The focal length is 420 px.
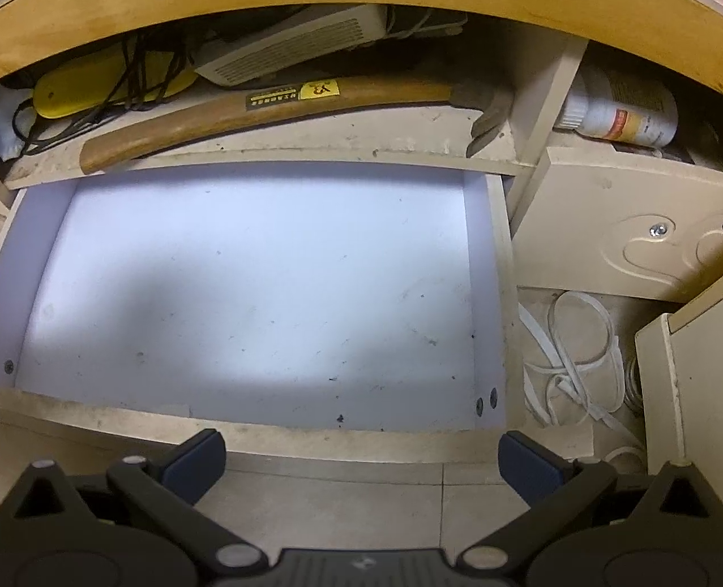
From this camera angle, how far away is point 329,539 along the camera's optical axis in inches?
12.94

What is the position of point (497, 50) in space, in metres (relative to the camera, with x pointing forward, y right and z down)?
(0.287, 0.109, -0.200)

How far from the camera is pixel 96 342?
0.307 meters

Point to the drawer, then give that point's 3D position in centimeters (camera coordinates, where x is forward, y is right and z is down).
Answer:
(641,234), at (27.8, 22.1, -5.1)

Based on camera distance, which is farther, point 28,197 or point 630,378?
point 630,378

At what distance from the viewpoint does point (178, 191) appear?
371 millimetres

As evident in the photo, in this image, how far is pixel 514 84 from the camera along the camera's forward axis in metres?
0.268

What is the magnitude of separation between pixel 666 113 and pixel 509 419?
26.9 centimetres

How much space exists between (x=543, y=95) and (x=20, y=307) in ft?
1.509

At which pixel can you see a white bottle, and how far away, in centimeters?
(624,110), 24.8 centimeters

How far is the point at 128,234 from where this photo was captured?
35.2 cm

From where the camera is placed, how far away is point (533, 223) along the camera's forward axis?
287mm

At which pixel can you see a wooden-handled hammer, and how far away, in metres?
(262, 113), 0.269 metres

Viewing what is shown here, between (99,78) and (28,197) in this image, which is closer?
(99,78)

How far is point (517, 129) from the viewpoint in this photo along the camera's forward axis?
273 mm

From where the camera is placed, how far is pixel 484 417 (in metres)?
0.264

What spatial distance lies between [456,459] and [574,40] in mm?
231

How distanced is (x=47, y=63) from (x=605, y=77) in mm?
457

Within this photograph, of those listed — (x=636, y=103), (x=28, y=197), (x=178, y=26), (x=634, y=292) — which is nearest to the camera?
(x=636, y=103)

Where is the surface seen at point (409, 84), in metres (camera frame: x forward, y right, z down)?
(0.278, 0.035, -0.153)
